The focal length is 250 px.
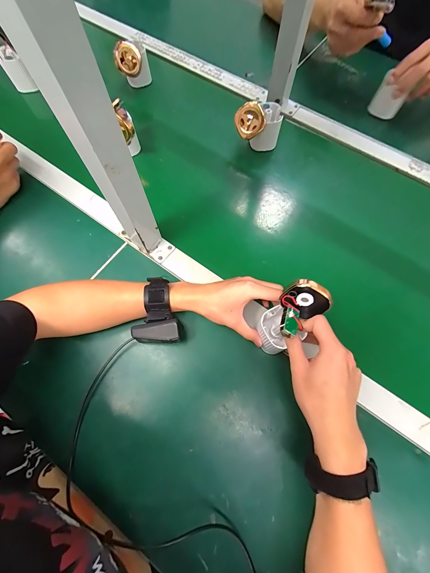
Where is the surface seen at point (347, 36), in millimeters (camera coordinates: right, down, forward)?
(242, -457, 448)

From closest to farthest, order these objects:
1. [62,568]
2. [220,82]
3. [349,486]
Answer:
[62,568] < [349,486] < [220,82]

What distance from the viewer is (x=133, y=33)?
2.248 feet

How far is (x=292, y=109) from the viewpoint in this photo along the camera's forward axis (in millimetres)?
554

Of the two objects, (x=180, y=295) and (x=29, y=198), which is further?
(x=29, y=198)

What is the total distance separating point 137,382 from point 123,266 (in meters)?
0.197

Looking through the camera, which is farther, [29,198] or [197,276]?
[29,198]

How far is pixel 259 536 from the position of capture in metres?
0.298

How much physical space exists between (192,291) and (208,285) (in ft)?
0.086

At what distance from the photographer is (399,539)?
30.2cm

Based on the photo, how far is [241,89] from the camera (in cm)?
58.5

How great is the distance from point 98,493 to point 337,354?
1.111ft

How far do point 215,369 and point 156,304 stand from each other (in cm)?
13.2

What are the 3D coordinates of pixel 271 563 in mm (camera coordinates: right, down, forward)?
(66, 324, 288)

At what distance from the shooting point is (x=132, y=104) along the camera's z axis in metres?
0.626

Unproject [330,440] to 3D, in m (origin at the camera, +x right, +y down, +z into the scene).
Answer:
(0.116, 0.155, 0.247)

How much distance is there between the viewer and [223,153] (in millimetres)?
558

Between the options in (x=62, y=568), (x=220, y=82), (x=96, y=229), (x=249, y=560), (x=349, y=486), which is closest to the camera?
(x=62, y=568)

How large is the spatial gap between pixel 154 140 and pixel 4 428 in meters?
0.552

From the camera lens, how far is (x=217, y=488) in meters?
0.315

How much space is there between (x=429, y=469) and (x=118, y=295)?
46.9 cm

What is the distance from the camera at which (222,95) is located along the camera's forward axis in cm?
57.9

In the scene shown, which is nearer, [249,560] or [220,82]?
[249,560]
